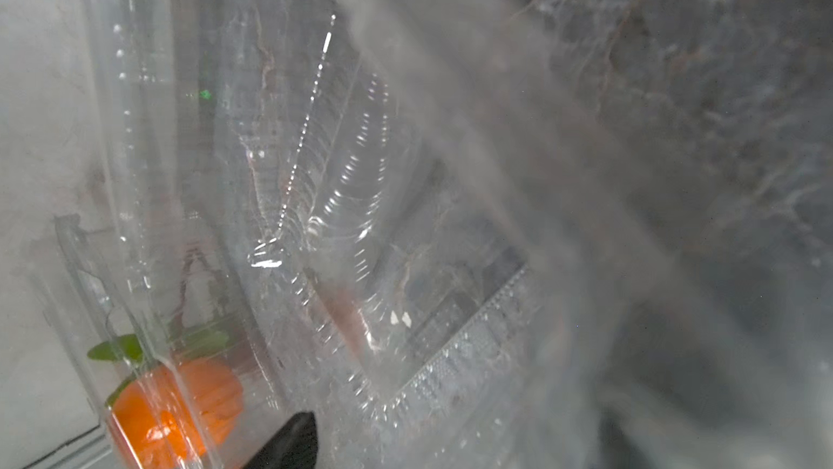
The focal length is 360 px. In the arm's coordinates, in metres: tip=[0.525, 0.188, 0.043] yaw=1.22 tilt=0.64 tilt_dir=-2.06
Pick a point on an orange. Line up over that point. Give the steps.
Orange: at (171, 421)
Going straight down, the gripper lands at: (509, 369)
Gap right in the image: about -0.162 m
Gap up in the image: about -0.077 m
Image right, in the arm's axes = (cos(yaw), sin(yaw)) = (cos(1.22), sin(1.22)) = (0.344, 0.939)
Image up, in the arm's axes = (-sin(yaw), cos(yaw)) = (-0.939, 0.344)
Move = gap right * image right + gap up * image up = -0.162 * (0.344, 0.939) + (-0.077) * (-0.939, 0.344) = (0.017, -0.179) m
New position = tip + move = (0.525, 0.188) + (0.017, -0.179) = (0.542, 0.009) m
Distance to move = sqrt(0.017^2 + (-0.179)^2) = 0.180 m
Lined up already (within 0.02 m)? 0.180 >= 0.02, so no
